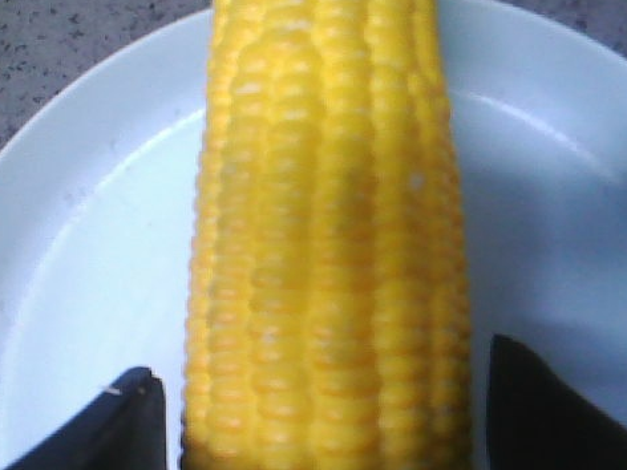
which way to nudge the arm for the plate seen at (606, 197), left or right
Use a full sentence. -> To grasp the plate seen at (606, 197), the jaws have to slide right.
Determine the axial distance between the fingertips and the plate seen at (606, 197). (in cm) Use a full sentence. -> Counting only the direction the gripper points, the plate seen at (606, 197) is ahead of the jaw tips by 3.6 cm.
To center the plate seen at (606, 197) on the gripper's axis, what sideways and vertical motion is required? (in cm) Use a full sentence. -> Aligning the claw with the plate seen at (606, 197) in the gripper's own frame takes 5.8 cm to the right and 2.9 cm up.
